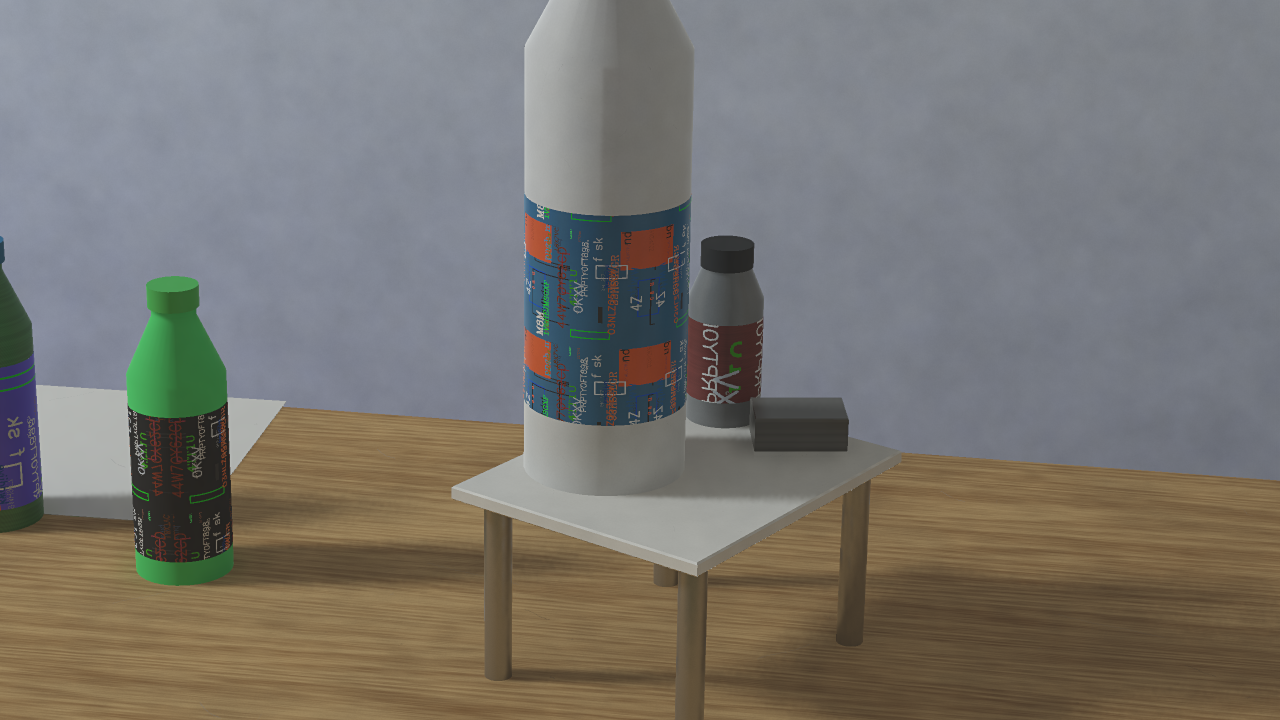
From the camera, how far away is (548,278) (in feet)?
4.496

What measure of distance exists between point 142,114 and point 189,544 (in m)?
0.677

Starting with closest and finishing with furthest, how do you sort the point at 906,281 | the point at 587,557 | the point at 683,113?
the point at 683,113 < the point at 587,557 < the point at 906,281

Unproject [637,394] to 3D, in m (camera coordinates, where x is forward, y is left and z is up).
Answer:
(1.384, 0.001, -0.018)

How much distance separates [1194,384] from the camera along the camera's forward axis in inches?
81.51

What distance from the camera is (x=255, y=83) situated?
2111 millimetres

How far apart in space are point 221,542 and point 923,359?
72.4 cm

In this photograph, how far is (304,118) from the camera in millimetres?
2114

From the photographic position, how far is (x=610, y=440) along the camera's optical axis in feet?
4.556

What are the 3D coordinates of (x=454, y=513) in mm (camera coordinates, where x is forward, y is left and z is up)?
(1665, 117, -97)

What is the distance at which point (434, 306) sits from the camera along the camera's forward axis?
7.056 ft

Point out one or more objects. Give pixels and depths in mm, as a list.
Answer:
- block (798,424): 1458 mm

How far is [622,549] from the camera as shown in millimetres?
1347

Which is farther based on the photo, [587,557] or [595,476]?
[587,557]

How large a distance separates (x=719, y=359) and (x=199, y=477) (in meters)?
0.314

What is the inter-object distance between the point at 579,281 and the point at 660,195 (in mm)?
61

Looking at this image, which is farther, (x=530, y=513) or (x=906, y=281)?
(x=906, y=281)

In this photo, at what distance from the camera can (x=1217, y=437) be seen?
208.2 cm
